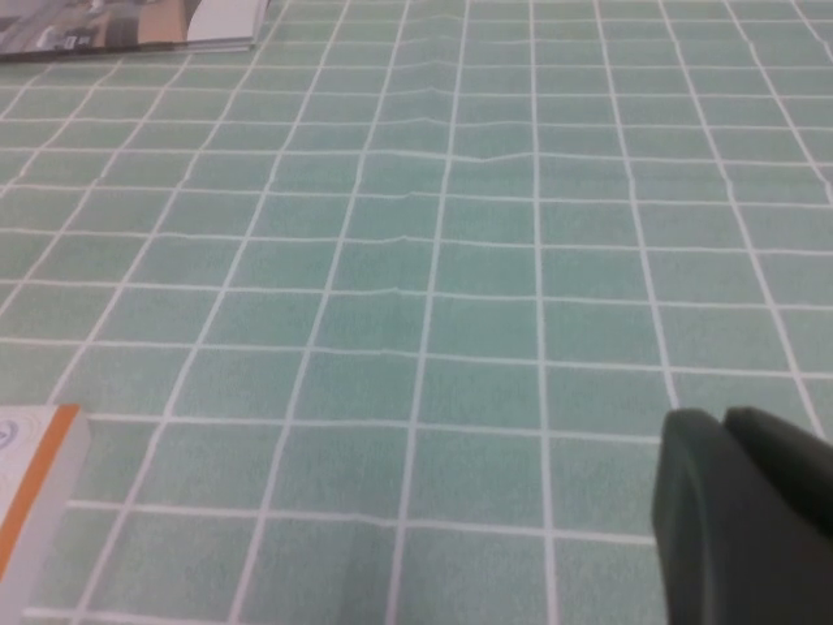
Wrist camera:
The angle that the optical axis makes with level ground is 41 deg.
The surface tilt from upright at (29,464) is 77 deg.
